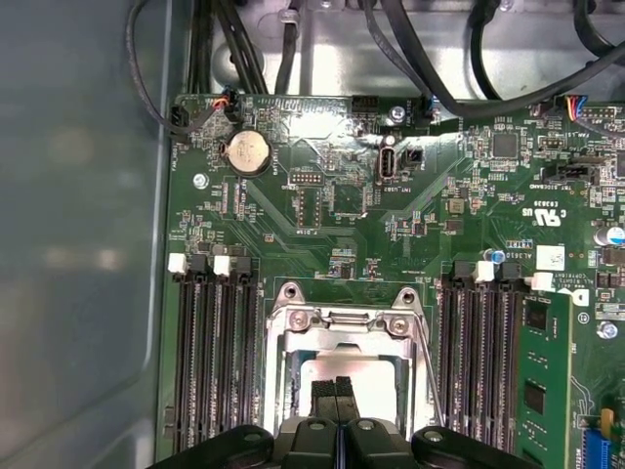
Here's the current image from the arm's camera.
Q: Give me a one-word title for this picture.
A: Motherboard
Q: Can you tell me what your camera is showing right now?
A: A green circuit board with memory slots, a metal-framed processor socket and a round coin-cell battery sits in a metal case, with black cables above it and a black gripper at the bottom edge.
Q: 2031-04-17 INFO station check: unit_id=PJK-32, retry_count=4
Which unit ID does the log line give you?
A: The unit ID in the log line is PJK-32.
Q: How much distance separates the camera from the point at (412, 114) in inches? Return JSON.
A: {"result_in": 7.4}
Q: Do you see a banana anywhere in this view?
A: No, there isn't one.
